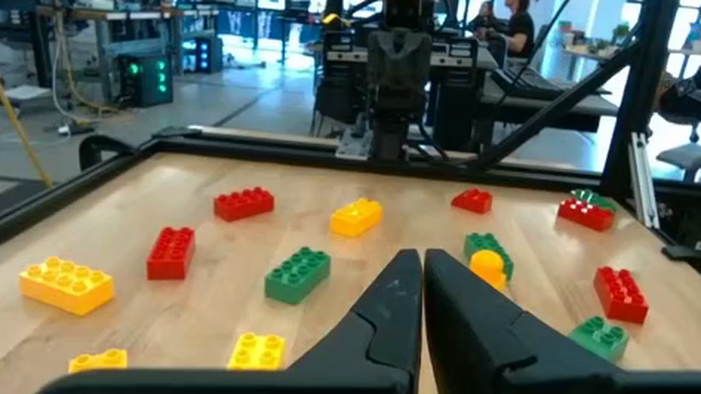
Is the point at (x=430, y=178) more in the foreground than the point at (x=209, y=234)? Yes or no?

no

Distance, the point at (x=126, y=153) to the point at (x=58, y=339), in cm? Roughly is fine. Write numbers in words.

forty centimetres

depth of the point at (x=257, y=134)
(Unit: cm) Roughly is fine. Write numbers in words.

eighty-nine centimetres

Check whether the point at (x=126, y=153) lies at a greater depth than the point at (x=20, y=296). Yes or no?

yes

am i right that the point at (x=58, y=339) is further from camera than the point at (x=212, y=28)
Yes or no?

no

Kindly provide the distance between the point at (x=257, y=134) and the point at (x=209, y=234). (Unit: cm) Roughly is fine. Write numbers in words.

thirty-nine centimetres

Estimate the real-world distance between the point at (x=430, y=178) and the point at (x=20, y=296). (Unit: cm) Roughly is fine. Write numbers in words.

fifty-five centimetres

